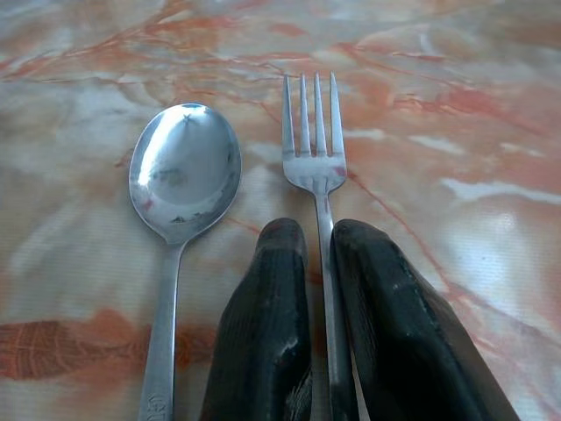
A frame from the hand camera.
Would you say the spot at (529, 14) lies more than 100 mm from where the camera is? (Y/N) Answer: Y
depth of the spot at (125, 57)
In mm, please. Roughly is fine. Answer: 215
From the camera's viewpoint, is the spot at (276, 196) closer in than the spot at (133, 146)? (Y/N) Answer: Y
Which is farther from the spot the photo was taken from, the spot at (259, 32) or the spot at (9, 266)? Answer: spot at (259, 32)
